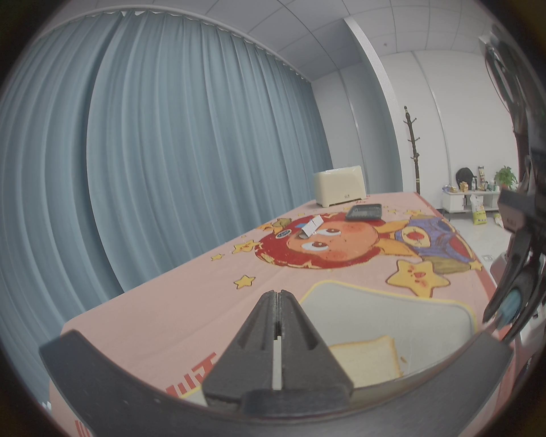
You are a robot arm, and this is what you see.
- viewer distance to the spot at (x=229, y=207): 103 centimeters.
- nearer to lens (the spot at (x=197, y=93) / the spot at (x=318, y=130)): The spot at (x=197, y=93).
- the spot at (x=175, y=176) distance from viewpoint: 77 centimeters.
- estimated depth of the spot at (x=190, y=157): 83 centimeters.
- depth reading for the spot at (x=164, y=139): 71 centimeters.
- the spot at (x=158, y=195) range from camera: 71 centimeters.
